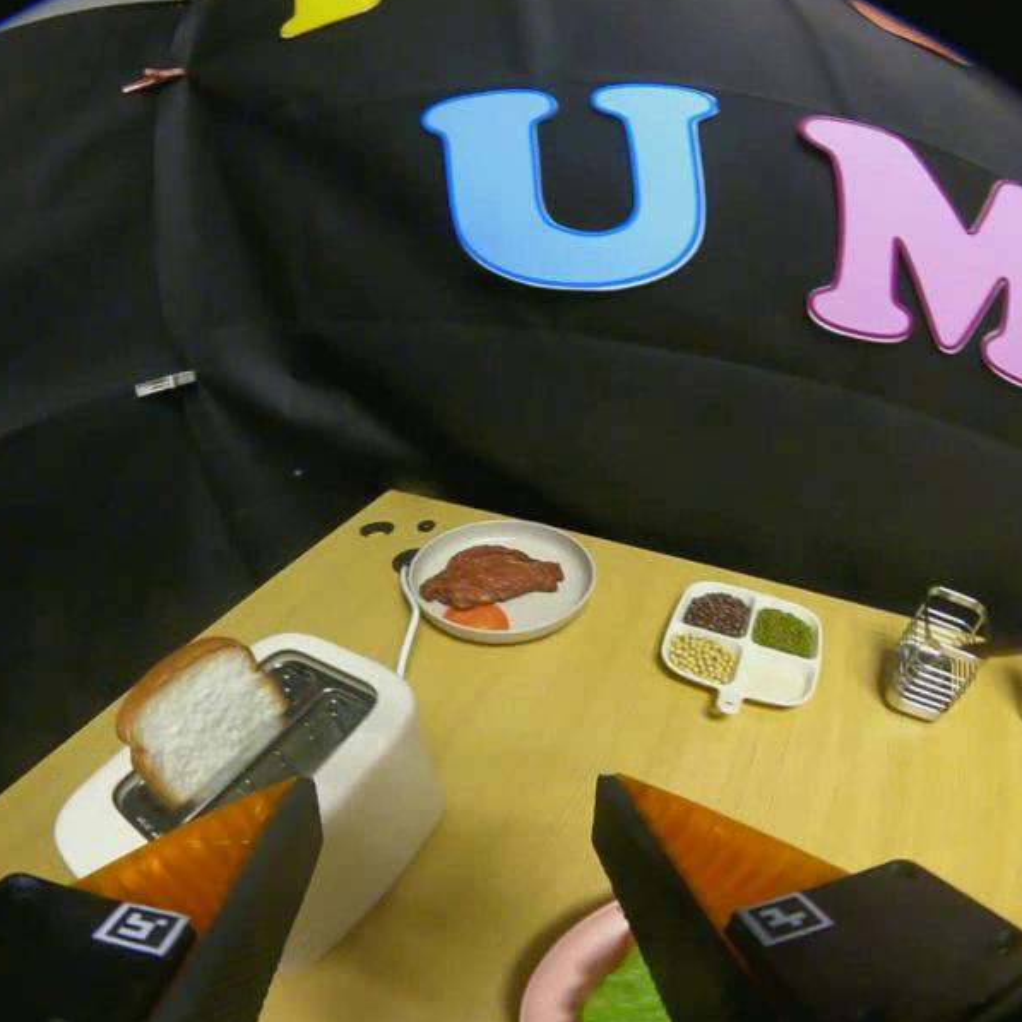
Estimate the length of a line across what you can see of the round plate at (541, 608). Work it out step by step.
Real size ~ 21.6 cm
Edges: (401, 582), (596, 582)
Size in pixels = 596 - 401 = 195 px
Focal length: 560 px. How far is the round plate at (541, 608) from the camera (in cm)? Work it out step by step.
Distance = focal length * real size / size in pixels = 560 * 21.6 / 195 = 62.0 cm
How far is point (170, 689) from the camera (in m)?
0.237
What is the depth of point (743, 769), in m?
0.396
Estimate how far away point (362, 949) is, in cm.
29.6
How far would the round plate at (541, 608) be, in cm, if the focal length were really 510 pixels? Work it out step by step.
Distance = focal length * real size / size in pixels = 510 * 21.6 / 195 = 56.5 cm
